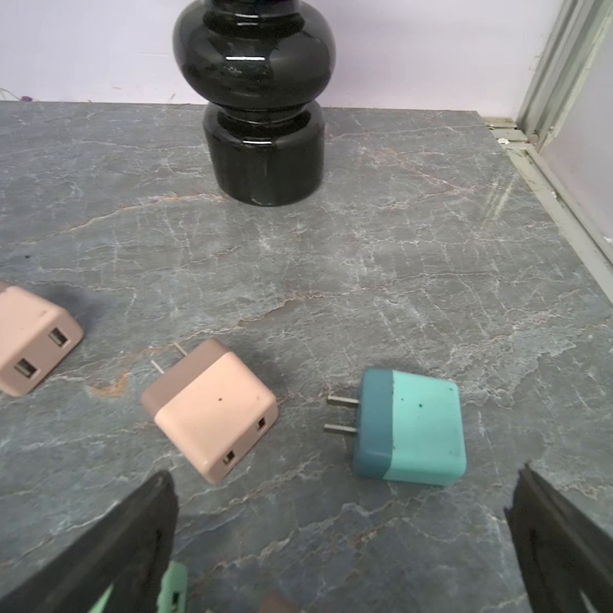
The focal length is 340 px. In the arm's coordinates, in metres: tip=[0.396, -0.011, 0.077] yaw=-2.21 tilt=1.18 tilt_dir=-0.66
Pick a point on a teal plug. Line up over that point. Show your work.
Teal plug: at (408, 435)
Going straight down, the gripper lands at: (331, 540)
Gap right in the image ≈ 0.032 m
Gap up in the image ≈ 0.034 m
Image right, in the arm's axes = (cos(yaw), sin(yaw)) = (cos(-2.21), sin(-2.21)) = (-0.597, -0.803)
Image up, in the arm's axes = (-sin(yaw), cos(yaw)) = (0.803, -0.597)
Move = gap right × image right + gap up × image up = 0.032 × (-0.597, -0.803) + 0.034 × (0.803, -0.597) = (0.008, -0.046) m
Goal = tip + move = (0.396, -0.011) + (0.008, -0.046) = (0.404, -0.057) m
Length of the move = √(0.008² + (-0.046)²) = 0.047 m
Lined up before the move (within 0.02 m)? 0.047 ≥ 0.02, so no
